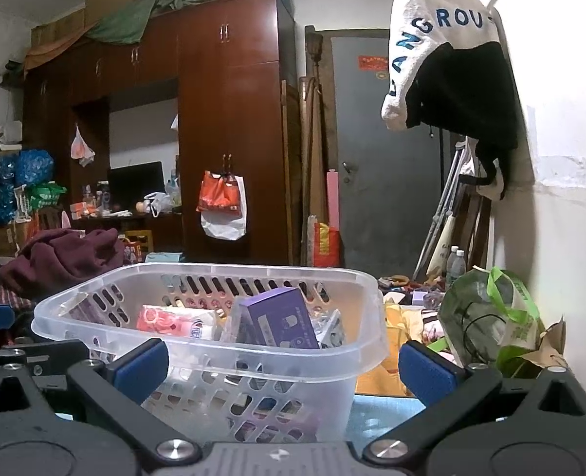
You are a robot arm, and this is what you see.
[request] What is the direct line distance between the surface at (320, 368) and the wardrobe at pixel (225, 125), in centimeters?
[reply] 240.7 centimeters
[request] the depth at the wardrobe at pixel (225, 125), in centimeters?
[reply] 239.5 centimeters
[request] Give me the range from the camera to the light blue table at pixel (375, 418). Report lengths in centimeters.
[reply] 30.9 centimeters
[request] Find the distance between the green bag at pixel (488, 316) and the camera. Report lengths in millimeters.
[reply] 847 millimeters
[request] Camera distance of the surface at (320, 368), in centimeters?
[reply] 19.2 centimeters
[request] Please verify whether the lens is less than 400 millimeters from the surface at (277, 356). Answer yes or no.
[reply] yes
